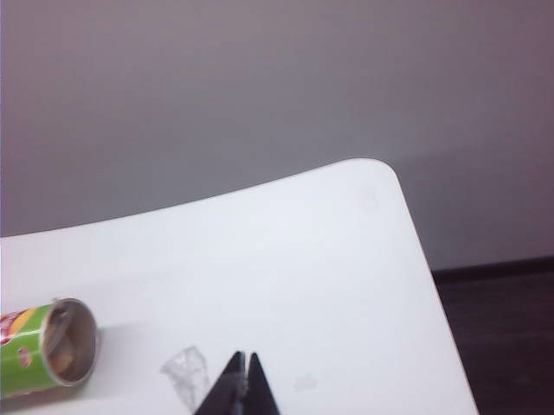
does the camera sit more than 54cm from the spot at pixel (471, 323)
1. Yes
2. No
1.
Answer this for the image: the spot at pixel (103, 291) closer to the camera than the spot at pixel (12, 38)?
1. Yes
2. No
1.
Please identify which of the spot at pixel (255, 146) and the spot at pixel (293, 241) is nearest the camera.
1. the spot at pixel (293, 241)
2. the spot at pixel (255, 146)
1.
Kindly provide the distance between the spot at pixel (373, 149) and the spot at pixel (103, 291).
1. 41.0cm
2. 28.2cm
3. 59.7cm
3.
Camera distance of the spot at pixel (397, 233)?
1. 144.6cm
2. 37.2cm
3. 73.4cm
2.
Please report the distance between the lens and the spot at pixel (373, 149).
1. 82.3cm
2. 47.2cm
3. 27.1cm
1.
